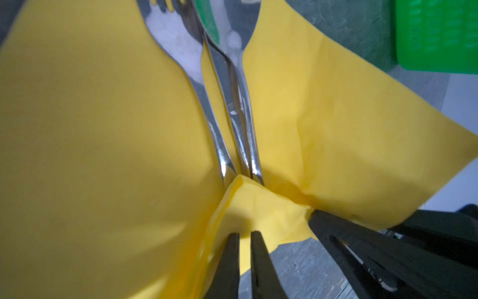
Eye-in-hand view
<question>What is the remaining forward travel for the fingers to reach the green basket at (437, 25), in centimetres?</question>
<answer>approx. 10.9 cm</answer>
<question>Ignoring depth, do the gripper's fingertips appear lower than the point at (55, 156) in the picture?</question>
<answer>yes</answer>
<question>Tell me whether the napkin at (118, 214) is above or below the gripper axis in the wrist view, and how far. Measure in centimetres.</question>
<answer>up by 3.0 cm</answer>
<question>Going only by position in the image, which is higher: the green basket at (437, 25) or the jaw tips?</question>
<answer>the green basket at (437, 25)</answer>
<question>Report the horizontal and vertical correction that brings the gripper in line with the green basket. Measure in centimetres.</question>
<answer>right by 17.0 cm; up by 11.0 cm</answer>
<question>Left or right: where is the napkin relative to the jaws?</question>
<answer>left</answer>
